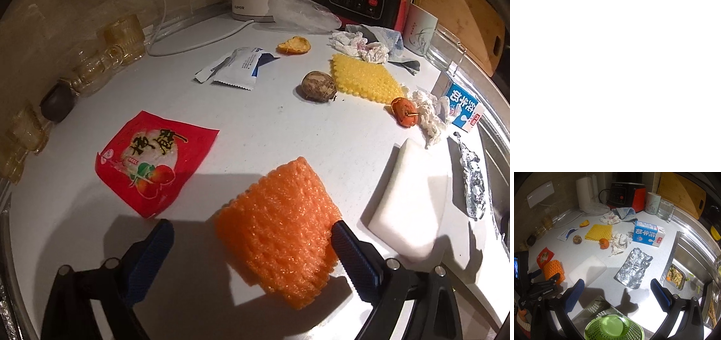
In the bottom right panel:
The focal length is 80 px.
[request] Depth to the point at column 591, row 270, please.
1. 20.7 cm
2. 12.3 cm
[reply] 1. 20.7 cm
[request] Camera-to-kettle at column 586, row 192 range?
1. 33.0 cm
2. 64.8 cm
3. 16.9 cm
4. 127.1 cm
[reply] 1. 33.0 cm
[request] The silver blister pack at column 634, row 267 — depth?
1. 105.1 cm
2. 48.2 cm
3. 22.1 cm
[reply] 3. 22.1 cm
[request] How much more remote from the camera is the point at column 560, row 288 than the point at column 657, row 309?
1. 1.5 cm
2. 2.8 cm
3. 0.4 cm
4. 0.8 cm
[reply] 2. 2.8 cm
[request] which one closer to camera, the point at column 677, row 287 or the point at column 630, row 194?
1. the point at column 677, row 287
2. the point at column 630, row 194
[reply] 2. the point at column 630, row 194
